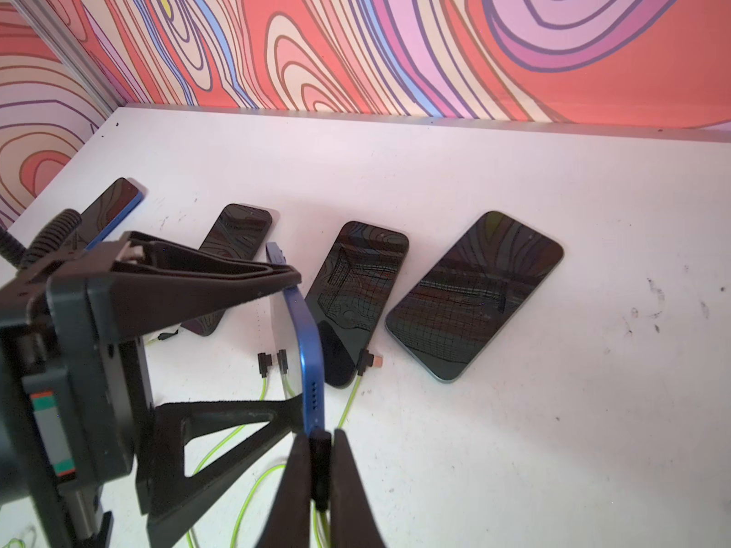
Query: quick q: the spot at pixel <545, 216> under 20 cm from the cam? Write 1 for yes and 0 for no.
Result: 0
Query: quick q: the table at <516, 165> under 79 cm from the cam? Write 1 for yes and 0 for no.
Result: 1
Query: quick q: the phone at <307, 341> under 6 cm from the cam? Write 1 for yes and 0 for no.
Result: 0
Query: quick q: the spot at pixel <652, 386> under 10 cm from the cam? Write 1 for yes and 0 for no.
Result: 0
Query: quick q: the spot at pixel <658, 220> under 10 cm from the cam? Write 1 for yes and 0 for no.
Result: 0
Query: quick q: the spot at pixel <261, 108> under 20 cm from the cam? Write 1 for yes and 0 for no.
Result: 0
